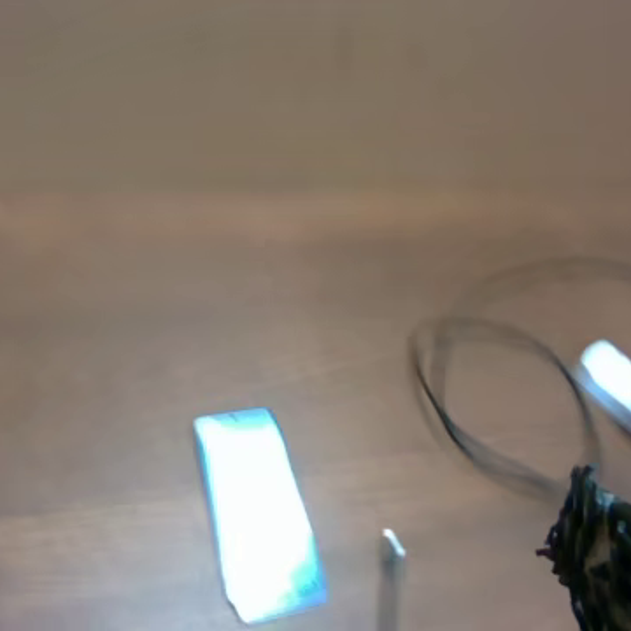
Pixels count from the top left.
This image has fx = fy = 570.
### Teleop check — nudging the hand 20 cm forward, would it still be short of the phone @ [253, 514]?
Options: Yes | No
Yes

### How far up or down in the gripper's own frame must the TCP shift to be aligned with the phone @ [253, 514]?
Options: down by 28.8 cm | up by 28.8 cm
down by 28.8 cm

